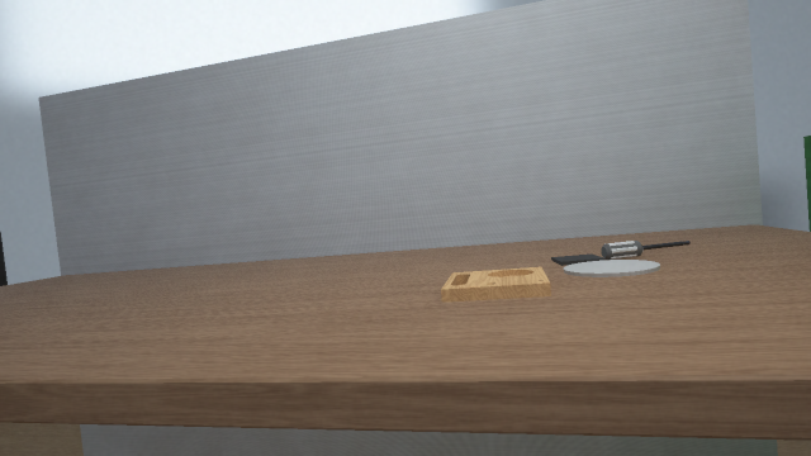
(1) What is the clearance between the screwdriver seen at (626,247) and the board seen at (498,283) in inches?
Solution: 5.0 inches
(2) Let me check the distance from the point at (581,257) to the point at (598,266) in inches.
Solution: 3.2 inches
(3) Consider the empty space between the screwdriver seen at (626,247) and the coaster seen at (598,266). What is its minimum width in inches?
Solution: 0.7 inches
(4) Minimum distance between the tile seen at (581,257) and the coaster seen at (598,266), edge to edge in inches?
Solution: 0.4 inches
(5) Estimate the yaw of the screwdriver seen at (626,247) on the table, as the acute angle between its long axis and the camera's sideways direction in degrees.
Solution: 7 degrees
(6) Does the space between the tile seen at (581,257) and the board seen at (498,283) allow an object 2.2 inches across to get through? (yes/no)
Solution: Yes
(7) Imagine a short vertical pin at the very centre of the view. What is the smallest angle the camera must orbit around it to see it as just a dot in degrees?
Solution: 88 degrees
